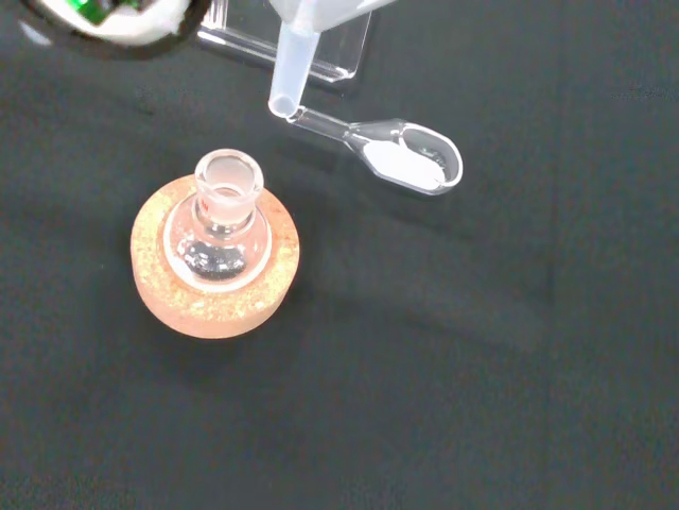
Camera-to-spot at pixel <476, 180> range, in cm? Format: JSON
Answer:
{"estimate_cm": 40.2}
Find the depth of the spot at pixel <624, 409>. (Unit: cm) Format: JSON
Answer:
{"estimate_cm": 36.6}
For this image, is the spot at pixel <72, 133> less than 84 centimetres away from the camera? Format: JSON
Answer:
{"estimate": true}
